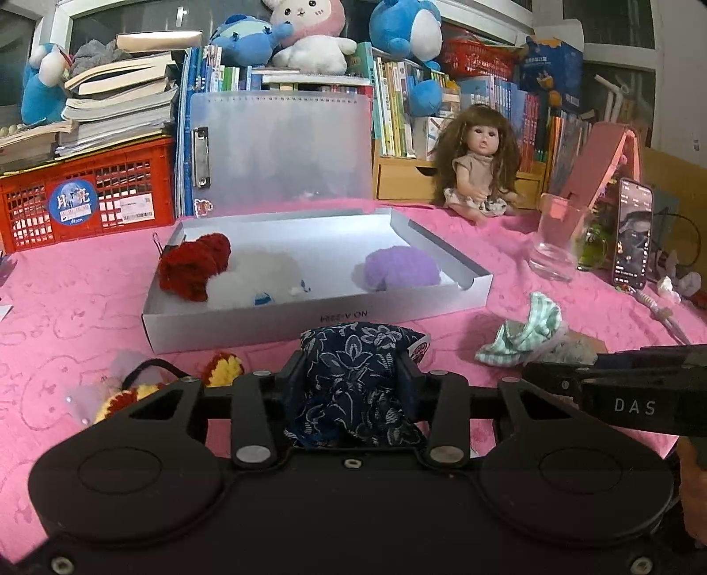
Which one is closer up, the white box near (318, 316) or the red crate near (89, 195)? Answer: the white box
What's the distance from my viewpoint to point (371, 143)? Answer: about 58.0 centimeters
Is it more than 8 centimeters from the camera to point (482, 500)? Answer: no
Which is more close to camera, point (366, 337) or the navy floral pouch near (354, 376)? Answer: the navy floral pouch near (354, 376)
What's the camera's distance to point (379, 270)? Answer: about 30.4 centimeters
